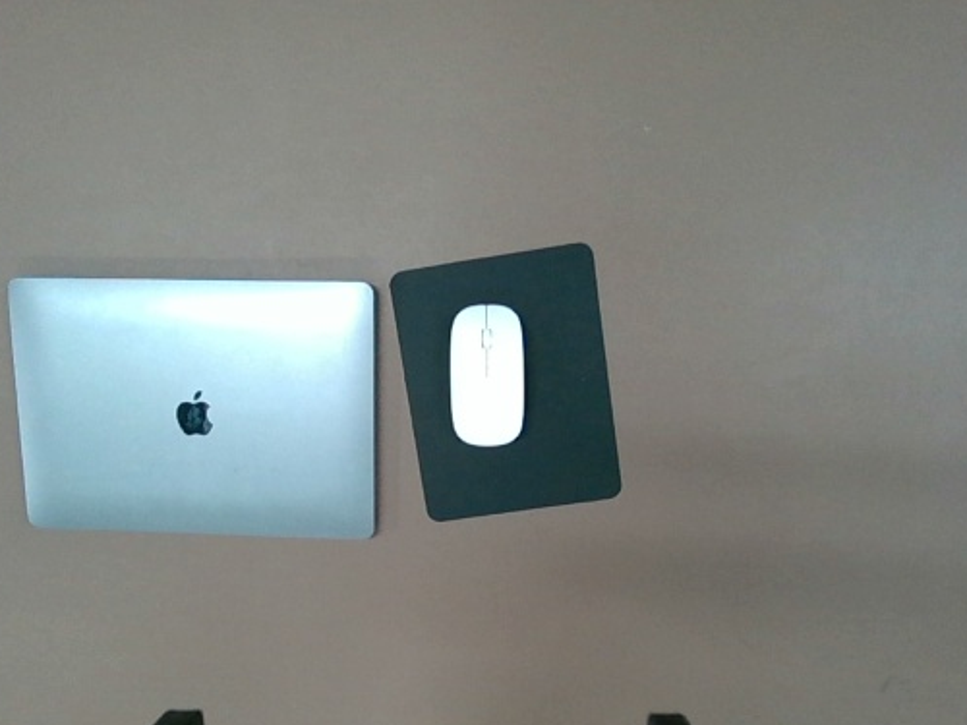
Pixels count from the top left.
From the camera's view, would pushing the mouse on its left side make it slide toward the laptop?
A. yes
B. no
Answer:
B.
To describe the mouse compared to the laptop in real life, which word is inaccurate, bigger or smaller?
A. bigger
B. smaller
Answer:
A.
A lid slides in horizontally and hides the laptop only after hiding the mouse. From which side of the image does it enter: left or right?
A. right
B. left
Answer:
A.
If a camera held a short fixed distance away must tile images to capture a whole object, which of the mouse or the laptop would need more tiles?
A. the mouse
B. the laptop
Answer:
B.
